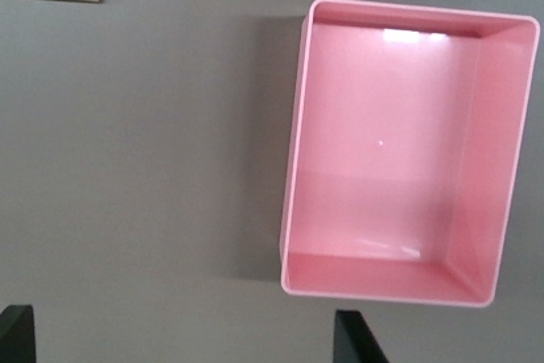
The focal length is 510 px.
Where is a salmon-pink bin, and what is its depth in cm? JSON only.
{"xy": [411, 93], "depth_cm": 62.8}
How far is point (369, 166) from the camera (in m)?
0.64
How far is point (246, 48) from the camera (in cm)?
61.9
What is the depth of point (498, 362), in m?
0.68
